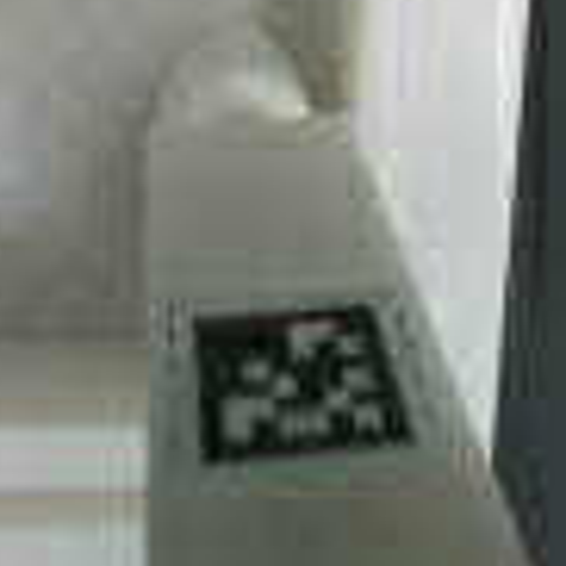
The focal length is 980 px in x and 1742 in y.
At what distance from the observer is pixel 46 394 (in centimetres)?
17.8

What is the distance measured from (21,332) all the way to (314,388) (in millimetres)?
107

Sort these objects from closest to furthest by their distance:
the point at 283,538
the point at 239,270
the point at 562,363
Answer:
the point at 283,538, the point at 239,270, the point at 562,363

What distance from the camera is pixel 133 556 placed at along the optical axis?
174 millimetres

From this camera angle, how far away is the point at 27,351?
18.9cm

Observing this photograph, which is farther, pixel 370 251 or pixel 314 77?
pixel 314 77

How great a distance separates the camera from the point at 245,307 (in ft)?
0.36

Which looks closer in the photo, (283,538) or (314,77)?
(283,538)

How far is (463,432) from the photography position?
0.306ft

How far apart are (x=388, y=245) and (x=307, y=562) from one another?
0.155ft

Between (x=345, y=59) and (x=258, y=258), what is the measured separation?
6.1cm

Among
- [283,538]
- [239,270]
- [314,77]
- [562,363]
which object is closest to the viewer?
[283,538]

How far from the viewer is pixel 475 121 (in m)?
0.17

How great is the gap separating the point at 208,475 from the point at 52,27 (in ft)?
0.35

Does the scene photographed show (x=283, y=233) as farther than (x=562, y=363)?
No

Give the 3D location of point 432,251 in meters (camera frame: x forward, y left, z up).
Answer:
(0.172, -0.026, 0.003)

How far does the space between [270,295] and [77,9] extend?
0.08 metres

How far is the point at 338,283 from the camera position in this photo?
11.6 cm

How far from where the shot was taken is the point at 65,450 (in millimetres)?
170

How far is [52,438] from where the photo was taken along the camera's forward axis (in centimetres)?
17.0

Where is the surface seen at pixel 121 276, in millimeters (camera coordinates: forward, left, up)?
(192, 32, 1)

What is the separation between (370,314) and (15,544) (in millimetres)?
87

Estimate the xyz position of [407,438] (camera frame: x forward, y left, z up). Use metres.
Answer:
(0.093, -0.012, -0.008)
